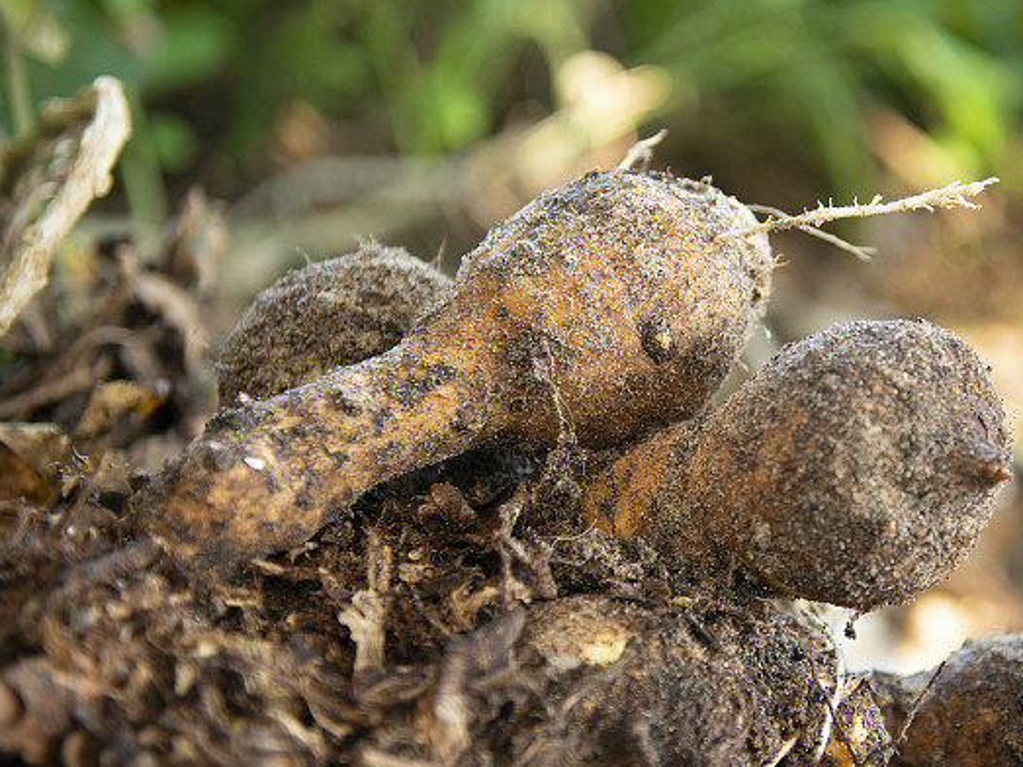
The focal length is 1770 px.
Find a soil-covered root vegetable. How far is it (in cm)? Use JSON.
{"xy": [489, 364], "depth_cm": 36.6}
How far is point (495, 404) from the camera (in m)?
0.367
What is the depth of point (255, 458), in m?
0.339
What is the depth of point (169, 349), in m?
0.474
